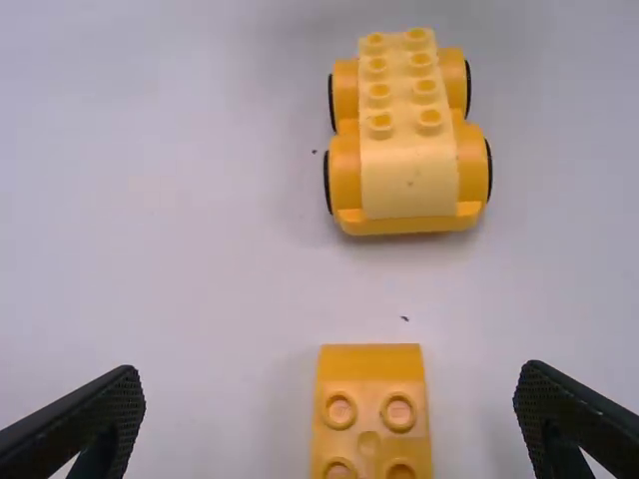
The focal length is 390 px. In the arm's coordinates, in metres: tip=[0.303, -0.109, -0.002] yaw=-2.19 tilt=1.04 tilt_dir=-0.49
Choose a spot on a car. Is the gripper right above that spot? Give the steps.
Car: pixel (409, 180)
Where the gripper would land: (339, 394)
Offset right in the picture ~ 0.026 m
Offset up in the picture ~ 0.065 m
Picture right, in the arm's axes = (cos(yaw), sin(yaw)) = (cos(-2.19), sin(-2.19)) = (-0.580, -0.814)
Picture up, in the arm's axes = (-sin(yaw), cos(yaw)) = (0.814, -0.580)
Move = offset right * picture right + offset up * picture up = 0.026 * (-0.580, -0.814) + 0.065 * (0.814, -0.580) = (0.038, -0.059) m
New position = tip + move = (0.303, -0.109) + (0.038, -0.059) = (0.341, -0.168) m
Distance to move = sqrt(0.038**2 + (-0.059)**2) = 0.070 m
Lined up (within 0.02 m)? 0.070 >= 0.02, so no
